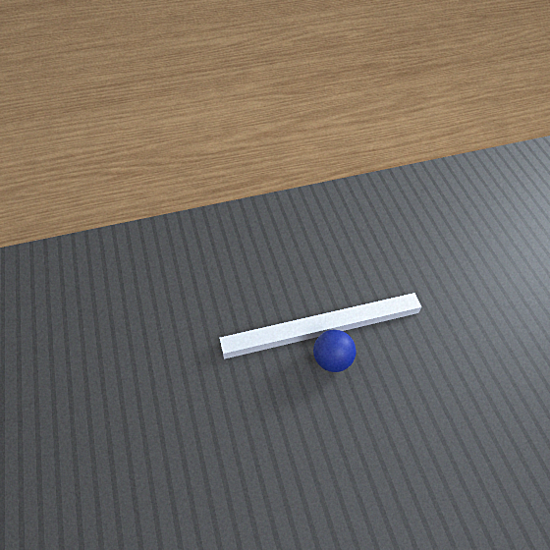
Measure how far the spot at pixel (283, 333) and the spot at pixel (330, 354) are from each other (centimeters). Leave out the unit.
5.8

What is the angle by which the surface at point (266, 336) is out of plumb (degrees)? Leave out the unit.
90

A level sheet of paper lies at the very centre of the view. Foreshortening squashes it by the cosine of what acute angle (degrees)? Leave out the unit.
34

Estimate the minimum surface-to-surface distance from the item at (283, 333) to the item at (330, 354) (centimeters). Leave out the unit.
0.8

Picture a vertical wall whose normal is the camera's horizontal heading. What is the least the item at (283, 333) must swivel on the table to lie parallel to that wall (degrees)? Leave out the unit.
15

